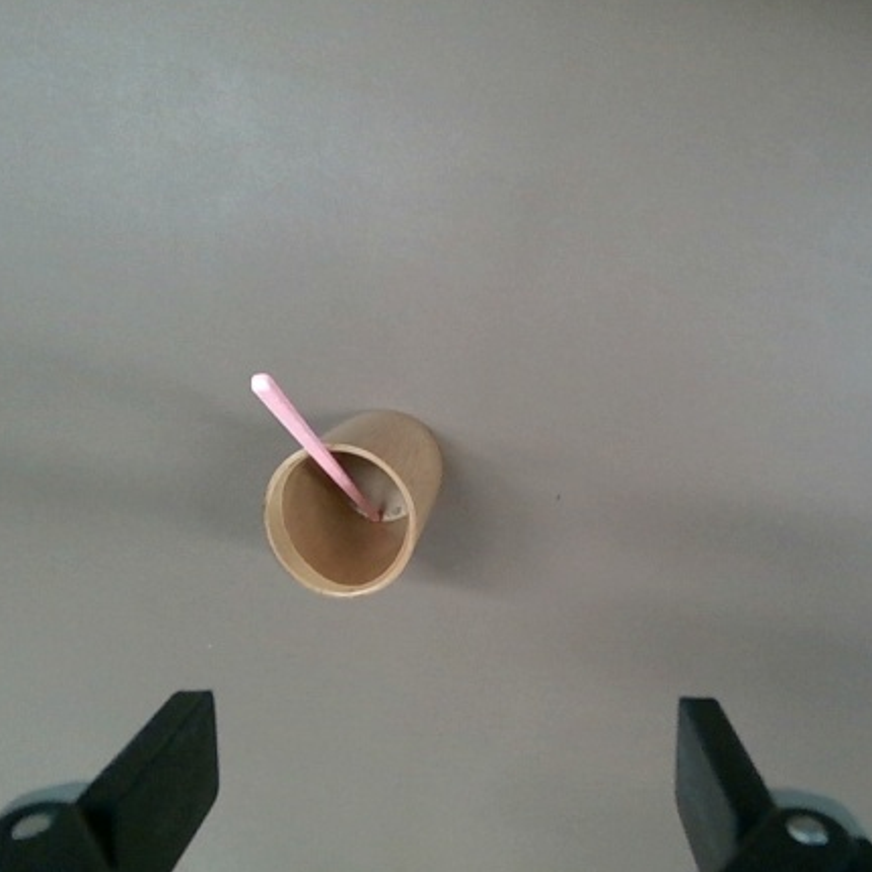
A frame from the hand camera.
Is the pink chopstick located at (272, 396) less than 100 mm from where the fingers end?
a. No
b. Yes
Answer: a
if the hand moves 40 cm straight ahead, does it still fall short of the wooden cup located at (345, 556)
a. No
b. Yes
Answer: a
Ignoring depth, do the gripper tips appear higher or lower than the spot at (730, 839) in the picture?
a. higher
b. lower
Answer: a
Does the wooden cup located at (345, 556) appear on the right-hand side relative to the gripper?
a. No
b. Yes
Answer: a
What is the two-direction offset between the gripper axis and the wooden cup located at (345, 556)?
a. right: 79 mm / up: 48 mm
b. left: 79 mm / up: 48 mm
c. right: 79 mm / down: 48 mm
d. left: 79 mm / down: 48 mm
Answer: d
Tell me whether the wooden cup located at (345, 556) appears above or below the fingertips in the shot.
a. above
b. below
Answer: a
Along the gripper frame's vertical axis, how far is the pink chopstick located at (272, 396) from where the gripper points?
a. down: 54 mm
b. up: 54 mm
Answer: b
